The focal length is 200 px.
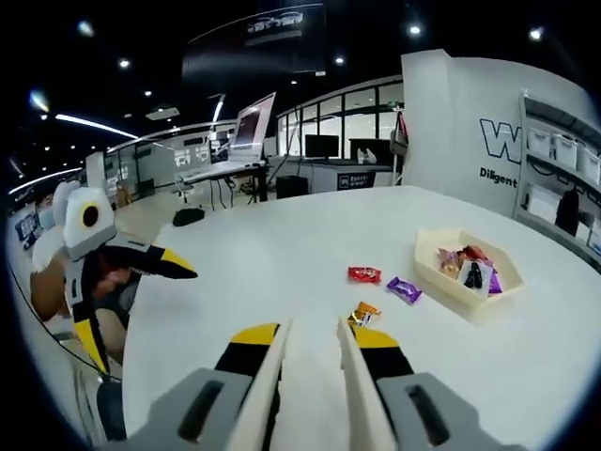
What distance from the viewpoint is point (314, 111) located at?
14.343 feet

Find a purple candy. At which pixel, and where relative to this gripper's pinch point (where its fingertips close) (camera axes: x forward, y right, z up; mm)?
(406, 289), offset (87, 102, -10)

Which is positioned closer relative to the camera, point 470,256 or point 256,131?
point 470,256

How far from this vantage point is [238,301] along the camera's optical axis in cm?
21.5

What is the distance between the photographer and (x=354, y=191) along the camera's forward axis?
2.532 ft

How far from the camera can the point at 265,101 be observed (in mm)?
535

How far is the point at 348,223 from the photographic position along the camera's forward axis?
443 mm

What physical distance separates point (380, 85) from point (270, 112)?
11.297 ft

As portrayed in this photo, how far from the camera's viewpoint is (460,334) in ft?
0.494

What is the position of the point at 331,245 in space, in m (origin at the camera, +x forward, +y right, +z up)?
(0.344, 0.032, -0.016)

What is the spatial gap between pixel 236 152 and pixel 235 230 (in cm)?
45.9

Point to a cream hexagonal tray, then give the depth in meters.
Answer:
(449, 285), 0.195 meters

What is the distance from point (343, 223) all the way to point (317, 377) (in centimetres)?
34.9

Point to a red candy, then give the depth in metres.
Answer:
[364,273], 0.252 metres

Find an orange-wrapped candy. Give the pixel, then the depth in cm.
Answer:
(363, 313), 19.2 cm

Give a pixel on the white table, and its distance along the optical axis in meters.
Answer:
(282, 254), 0.318 meters

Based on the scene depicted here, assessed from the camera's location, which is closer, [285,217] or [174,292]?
[174,292]

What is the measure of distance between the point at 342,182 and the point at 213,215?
5.853 ft

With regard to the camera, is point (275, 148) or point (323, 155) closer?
point (323, 155)

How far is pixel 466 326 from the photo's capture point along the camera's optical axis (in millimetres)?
158

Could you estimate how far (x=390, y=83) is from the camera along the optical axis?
2.469m

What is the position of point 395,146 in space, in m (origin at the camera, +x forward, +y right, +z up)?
(2.133, 1.043, 1.132)
